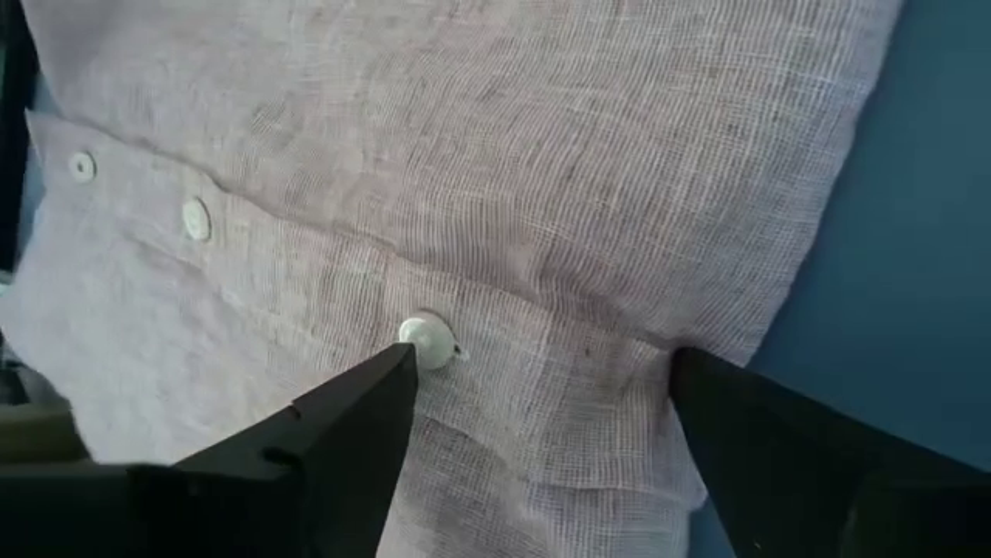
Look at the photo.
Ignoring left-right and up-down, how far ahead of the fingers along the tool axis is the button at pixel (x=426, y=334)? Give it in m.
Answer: Approx. 0.008 metres
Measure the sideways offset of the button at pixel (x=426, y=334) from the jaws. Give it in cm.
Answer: Left: 2.7 centimetres
